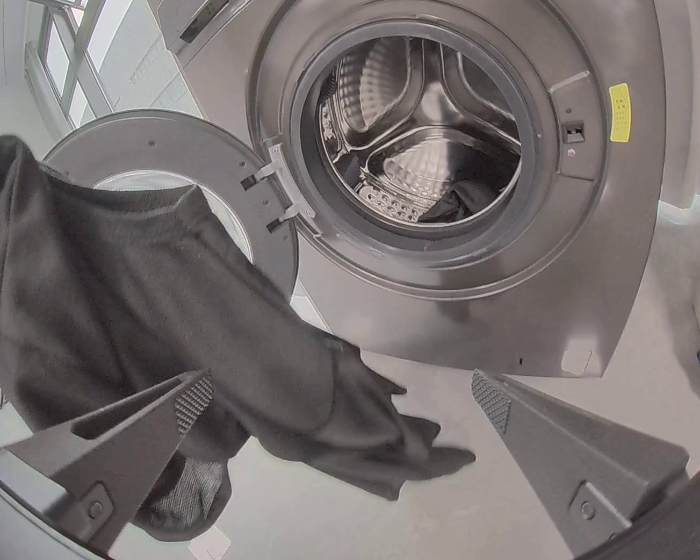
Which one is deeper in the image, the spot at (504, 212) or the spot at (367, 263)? spot at (367, 263)
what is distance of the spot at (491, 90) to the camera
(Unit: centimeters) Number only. 41.4
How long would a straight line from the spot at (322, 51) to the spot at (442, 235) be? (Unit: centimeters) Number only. 30.9
